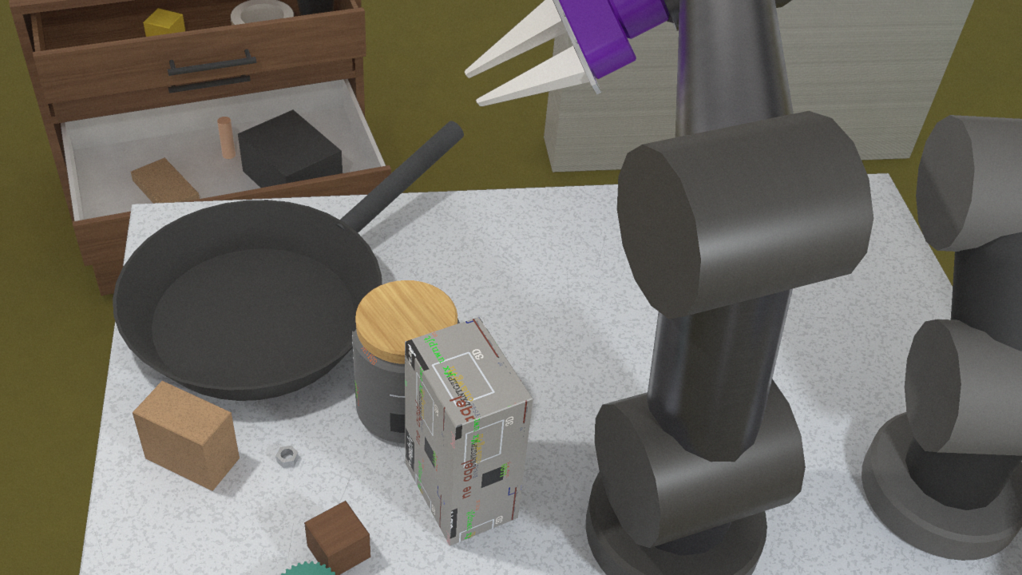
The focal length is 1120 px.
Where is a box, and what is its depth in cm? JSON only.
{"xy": [187, 435], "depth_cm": 88.1}
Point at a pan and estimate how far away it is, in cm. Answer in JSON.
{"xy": [256, 289], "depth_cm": 107.7}
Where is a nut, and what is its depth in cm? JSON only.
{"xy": [286, 452], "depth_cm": 94.9}
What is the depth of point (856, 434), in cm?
100.8
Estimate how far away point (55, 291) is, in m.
2.215
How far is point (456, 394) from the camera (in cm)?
80.8
